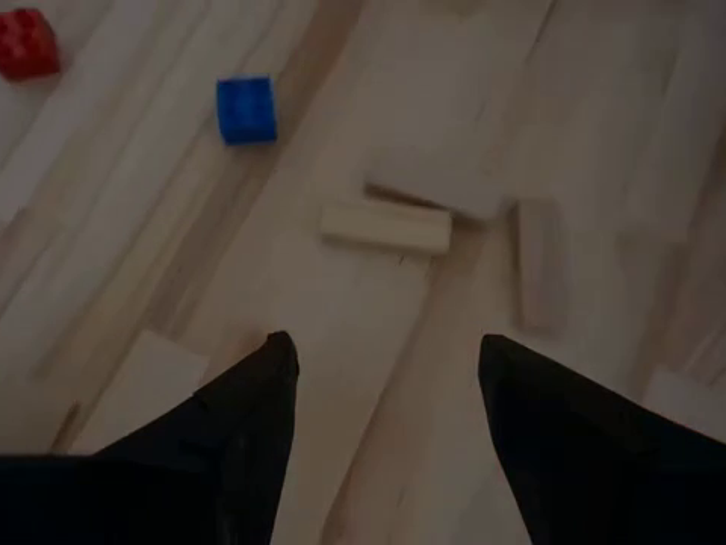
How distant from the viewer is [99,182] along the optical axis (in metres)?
0.281

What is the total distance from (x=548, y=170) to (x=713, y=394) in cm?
16.2

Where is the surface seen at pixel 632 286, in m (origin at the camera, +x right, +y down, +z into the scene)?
(0.162, 0.009, 0.297)

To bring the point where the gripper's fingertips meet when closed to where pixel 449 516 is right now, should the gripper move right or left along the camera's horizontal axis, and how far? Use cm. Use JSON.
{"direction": "right", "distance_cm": 3.9}

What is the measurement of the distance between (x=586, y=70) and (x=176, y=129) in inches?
10.56

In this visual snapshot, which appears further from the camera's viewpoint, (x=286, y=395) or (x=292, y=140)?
(x=292, y=140)

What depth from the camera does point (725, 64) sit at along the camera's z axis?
34.0 cm

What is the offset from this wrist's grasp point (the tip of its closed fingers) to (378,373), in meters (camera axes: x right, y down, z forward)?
(0.002, 0.036, 0.161)

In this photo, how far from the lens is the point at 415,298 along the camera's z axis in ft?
0.927

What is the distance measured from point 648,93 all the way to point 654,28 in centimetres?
5.3

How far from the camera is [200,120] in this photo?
29.5 centimetres

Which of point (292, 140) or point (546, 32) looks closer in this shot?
point (292, 140)

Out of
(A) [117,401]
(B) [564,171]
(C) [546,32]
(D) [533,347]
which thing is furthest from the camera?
(C) [546,32]

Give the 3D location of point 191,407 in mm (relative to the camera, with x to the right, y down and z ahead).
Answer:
(-25, 19, 69)

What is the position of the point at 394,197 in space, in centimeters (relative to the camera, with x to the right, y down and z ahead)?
(1.8, -4.4, 28.7)

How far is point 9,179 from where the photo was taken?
0.906 feet

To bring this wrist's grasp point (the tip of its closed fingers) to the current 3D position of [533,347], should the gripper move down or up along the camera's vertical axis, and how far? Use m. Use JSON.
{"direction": "down", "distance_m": 0.023}

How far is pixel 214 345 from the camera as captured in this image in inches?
10.46

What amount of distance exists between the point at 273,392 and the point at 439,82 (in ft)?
0.927

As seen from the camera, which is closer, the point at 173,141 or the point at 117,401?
the point at 117,401

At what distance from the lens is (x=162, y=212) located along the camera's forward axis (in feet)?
0.919

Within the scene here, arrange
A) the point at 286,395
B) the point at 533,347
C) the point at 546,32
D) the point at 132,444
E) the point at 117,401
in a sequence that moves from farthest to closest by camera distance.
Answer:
the point at 546,32 > the point at 533,347 > the point at 117,401 > the point at 286,395 > the point at 132,444

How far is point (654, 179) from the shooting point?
1.031 feet

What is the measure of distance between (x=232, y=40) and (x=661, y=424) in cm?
32.1

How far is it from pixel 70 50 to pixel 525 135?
0.290 meters

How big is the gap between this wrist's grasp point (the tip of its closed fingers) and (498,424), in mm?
25

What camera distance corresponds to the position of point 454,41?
325 millimetres
